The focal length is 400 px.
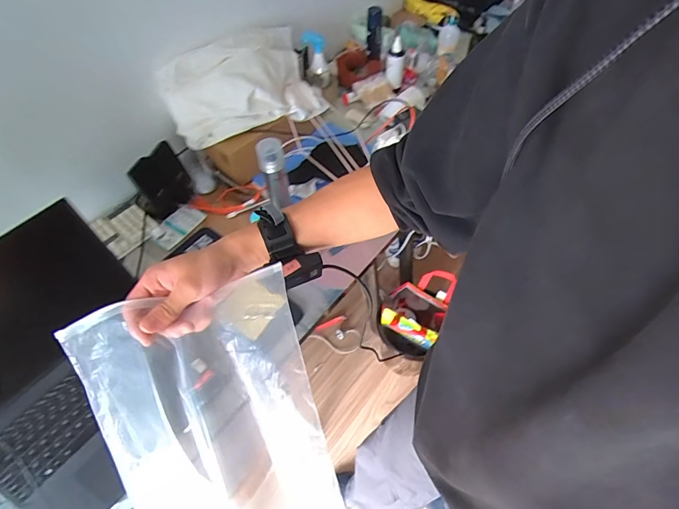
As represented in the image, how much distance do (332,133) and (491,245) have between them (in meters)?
0.877

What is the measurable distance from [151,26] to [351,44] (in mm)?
834

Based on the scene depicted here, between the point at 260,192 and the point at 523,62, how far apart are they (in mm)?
860

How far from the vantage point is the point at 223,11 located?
2.839 feet

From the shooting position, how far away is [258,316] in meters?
0.860

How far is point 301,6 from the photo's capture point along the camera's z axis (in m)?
1.078

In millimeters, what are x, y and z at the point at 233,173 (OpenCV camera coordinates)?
(-280, -214, 1057)

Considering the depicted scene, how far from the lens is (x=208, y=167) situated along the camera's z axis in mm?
1077

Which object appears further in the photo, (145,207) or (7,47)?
(145,207)

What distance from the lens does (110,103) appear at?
3.333 feet

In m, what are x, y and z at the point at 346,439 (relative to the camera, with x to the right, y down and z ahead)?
(0.023, 0.651, 1.397)

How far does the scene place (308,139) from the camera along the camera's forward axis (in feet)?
3.651

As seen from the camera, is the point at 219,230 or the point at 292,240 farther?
the point at 219,230

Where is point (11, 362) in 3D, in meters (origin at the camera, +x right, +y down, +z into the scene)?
(-0.531, 0.174, 0.644)

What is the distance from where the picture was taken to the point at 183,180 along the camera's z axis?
103.7cm

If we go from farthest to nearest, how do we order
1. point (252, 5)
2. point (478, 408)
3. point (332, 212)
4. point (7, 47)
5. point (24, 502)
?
point (252, 5) > point (7, 47) > point (24, 502) > point (332, 212) > point (478, 408)

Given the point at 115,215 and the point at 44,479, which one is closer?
the point at 44,479

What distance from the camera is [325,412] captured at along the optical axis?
1.445 m

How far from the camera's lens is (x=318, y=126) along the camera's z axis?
45.91 inches

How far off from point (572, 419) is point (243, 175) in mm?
982

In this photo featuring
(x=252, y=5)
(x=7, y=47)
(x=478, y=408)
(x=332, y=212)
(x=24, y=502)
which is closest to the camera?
(x=478, y=408)

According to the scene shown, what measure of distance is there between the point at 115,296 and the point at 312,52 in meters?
0.914

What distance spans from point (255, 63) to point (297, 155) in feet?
0.848
